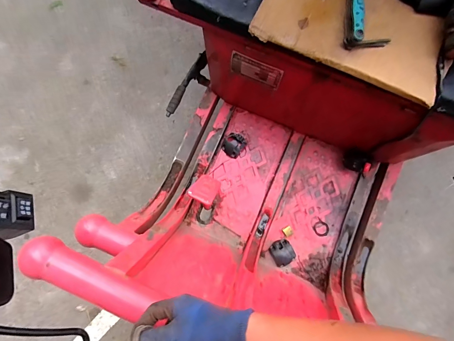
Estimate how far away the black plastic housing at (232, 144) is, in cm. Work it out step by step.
Edge pixels: (242, 135), (226, 154)
True size ≈ 7.2 cm
Size in the image = √((242 - 226)² + (154 - 135)²) = 25 px
Focal length ≈ 290 px
Depth = focal length × true size / size in the image = 290 × 7.2 / 25 = 83.5 cm
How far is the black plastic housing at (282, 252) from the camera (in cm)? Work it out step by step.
Edge pixels: (275, 240), (289, 264)
True size ≈ 7.1 cm
Size in the image = √((289 - 275)² + (264 - 240)²) = 28 px
Depth = focal length × true size / size in the image = 290 × 7.1 / 28 = 73.5 cm
